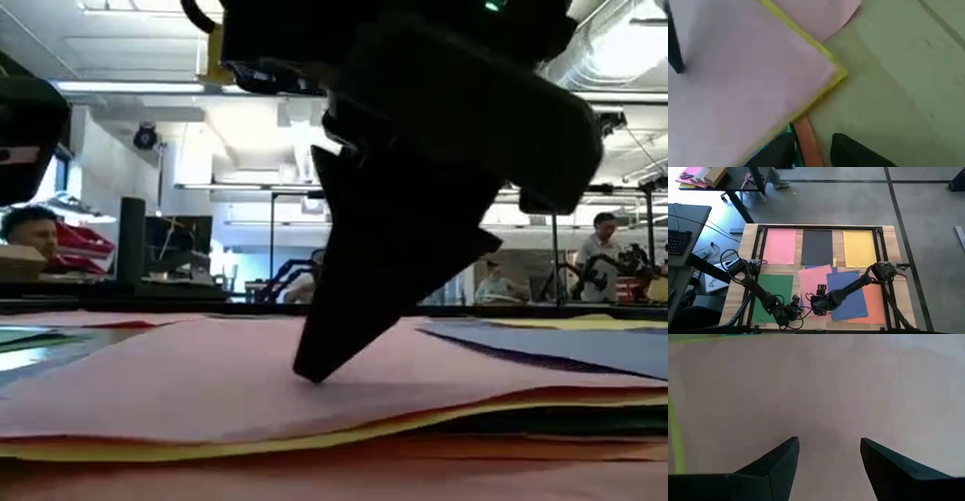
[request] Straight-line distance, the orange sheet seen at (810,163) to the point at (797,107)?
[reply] 2.8 centimeters
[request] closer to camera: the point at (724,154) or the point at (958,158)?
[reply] The point at (958,158)
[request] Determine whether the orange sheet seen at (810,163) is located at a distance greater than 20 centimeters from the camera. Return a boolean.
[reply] False
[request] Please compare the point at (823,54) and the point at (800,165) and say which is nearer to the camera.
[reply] The point at (800,165)
